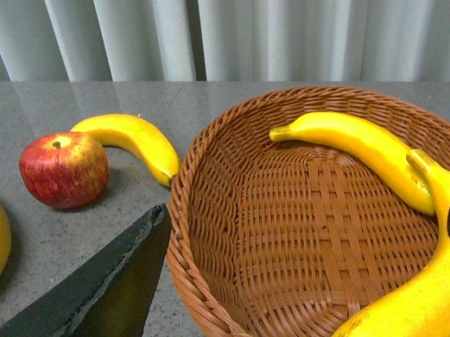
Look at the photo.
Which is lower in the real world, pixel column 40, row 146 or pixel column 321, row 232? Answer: Pixel column 321, row 232 is lower.
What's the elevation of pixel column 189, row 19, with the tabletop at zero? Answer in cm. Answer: Its height is 10.8 cm.
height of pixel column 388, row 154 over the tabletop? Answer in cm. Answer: It's 5.0 cm up.
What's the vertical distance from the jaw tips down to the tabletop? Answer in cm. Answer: I'd estimate 16.0 cm.
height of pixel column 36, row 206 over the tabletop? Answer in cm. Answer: Its height is 0.0 cm.
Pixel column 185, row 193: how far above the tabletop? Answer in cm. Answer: It's 6.5 cm up.
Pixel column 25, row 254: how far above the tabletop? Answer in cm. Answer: It's 0.0 cm up.
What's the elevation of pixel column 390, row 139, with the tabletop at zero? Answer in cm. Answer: Its height is 5.6 cm.
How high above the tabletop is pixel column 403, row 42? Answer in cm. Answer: It's 6.4 cm up.
